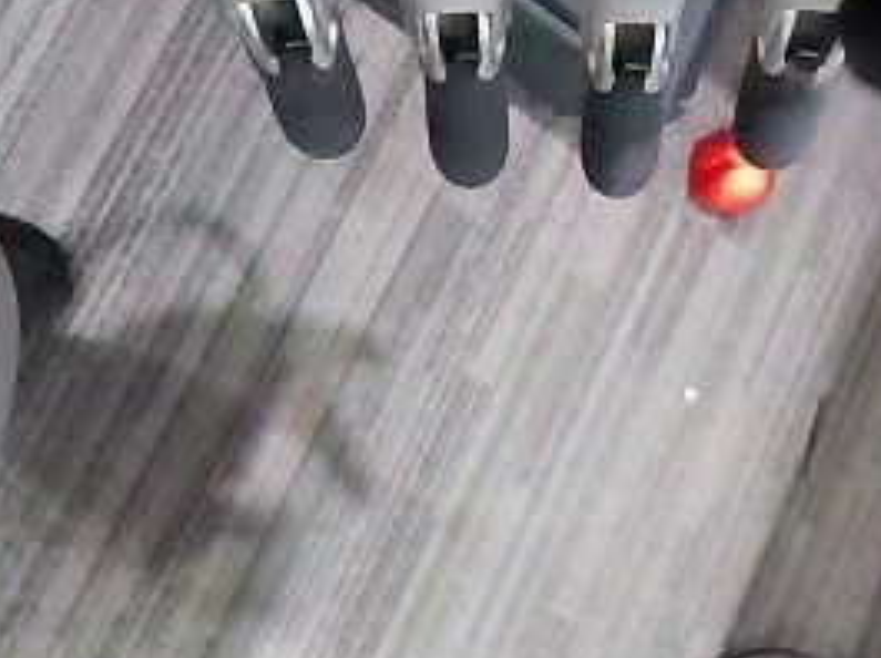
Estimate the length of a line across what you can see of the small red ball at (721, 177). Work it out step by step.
Actual span ≈ 6.0 cm
Opposite edges: (693, 152), (756, 207)
Span in pixels = sqrt((756 - 693)^2 + (207 - 152)^2) = 84 px
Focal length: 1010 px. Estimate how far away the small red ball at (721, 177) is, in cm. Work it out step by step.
Distance = focal length * actual span / span in pixels = 1010 * 6.0 / 84 = 72.1 cm
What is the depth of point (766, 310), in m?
0.80
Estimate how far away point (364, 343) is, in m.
0.67
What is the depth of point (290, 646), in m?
0.66
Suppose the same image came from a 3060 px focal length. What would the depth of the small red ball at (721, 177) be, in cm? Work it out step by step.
Distance = focal length * actual span / span in pixels = 3060 * 6.0 / 84 = 218.6 cm
